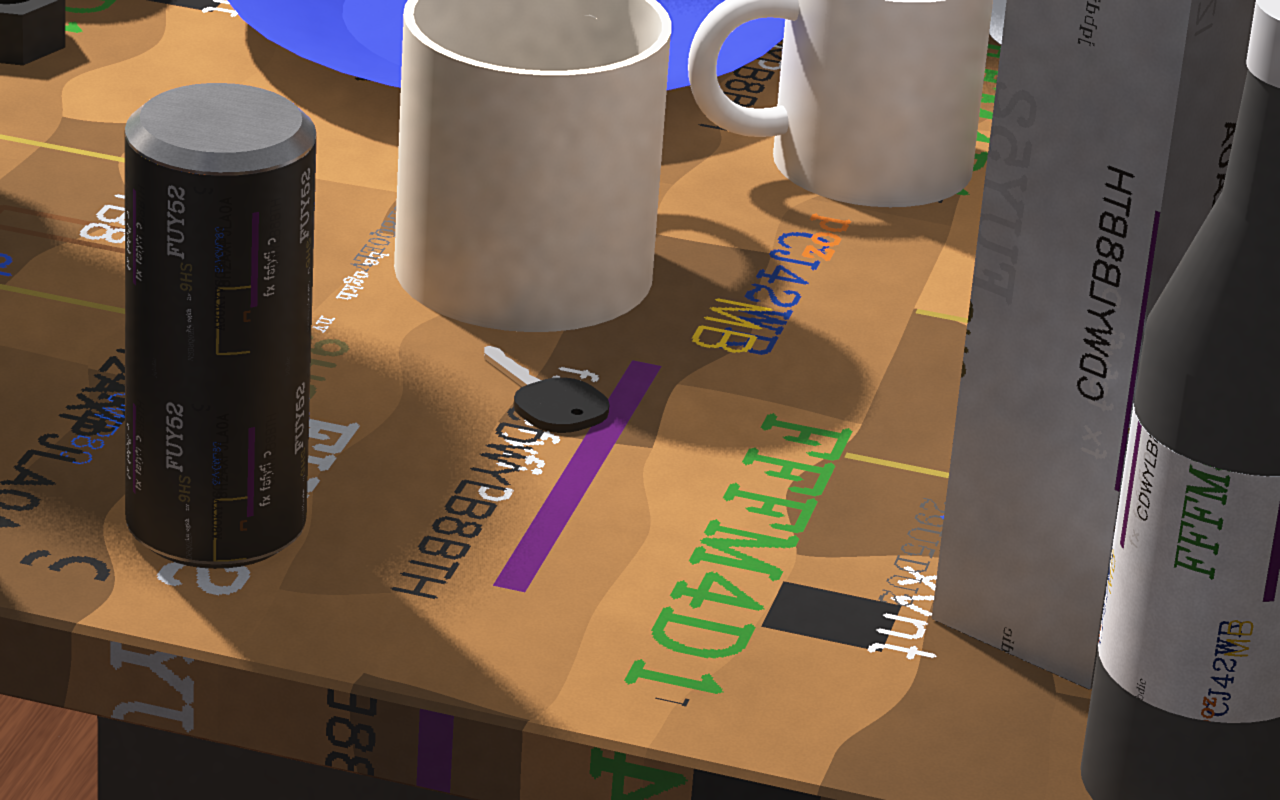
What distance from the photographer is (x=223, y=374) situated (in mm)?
1078

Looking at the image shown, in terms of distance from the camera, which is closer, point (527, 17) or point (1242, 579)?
point (1242, 579)

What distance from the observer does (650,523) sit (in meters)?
1.15

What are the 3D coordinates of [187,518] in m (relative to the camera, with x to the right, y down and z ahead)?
(-0.130, 0.034, 1.101)

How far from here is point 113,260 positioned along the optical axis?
50.23 inches

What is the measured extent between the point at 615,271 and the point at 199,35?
0.26 meters

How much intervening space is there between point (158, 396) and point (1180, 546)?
0.968ft

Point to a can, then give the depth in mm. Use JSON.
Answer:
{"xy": [218, 323], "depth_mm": 1069}

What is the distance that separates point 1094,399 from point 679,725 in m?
0.14

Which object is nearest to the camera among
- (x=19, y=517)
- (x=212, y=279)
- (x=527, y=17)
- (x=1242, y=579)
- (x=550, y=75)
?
(x=1242, y=579)

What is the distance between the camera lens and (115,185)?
1.32 m

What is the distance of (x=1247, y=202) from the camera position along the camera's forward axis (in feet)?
3.13

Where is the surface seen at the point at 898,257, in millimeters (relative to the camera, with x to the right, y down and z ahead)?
(89, -49, 1315)

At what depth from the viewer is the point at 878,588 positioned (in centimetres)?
112.8

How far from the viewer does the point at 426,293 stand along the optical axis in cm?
125.9

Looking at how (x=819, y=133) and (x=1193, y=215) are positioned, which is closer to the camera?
(x=1193, y=215)

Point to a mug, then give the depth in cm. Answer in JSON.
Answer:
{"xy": [530, 158], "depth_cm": 122.0}

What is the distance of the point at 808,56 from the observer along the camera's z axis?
1.33m

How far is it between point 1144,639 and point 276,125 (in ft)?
0.91
